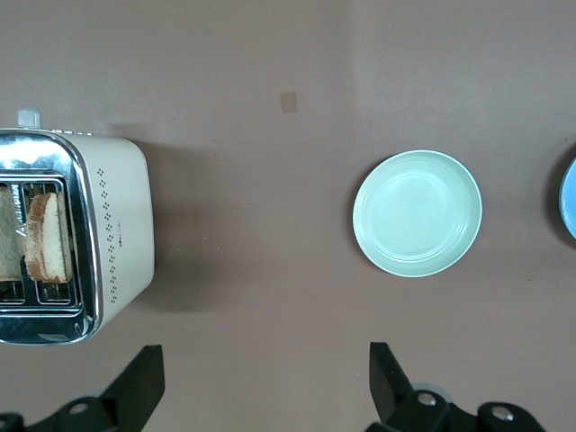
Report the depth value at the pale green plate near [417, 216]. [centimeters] That's 55.0 centimeters.
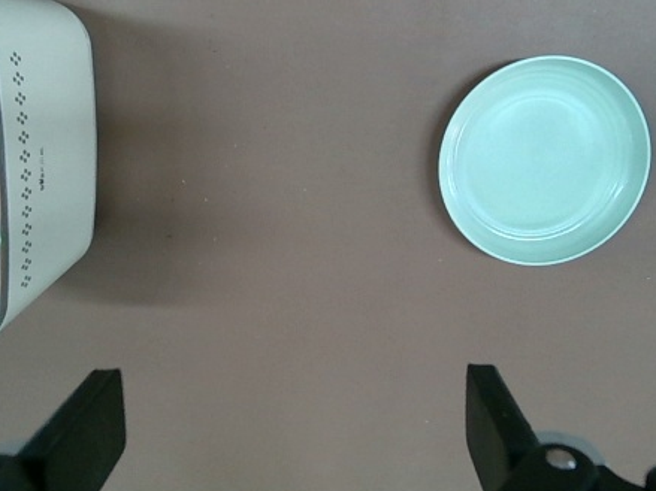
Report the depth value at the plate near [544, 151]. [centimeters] That's 54.7 centimeters.
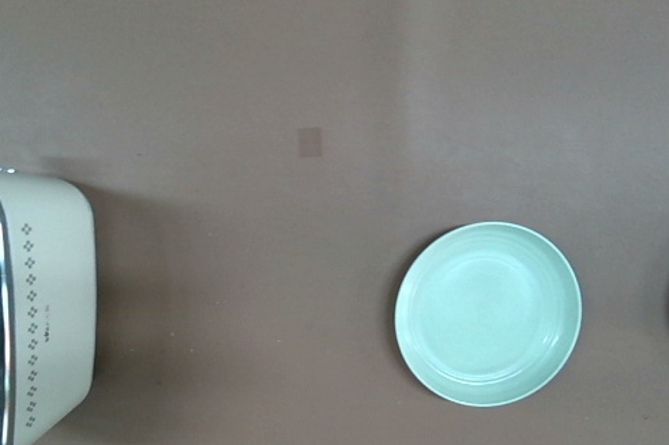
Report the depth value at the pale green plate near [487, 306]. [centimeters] That's 56.9 centimeters.
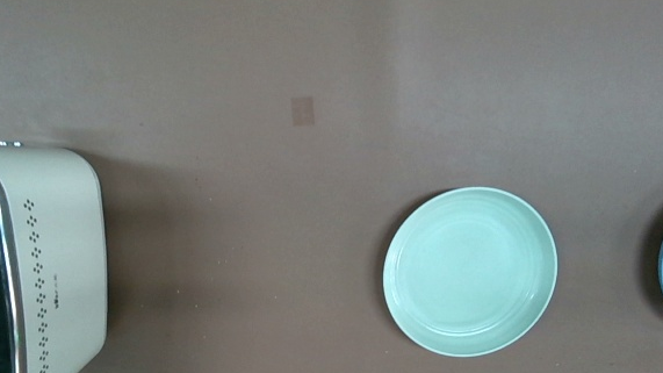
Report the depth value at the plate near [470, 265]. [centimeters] That's 52.1 centimeters.
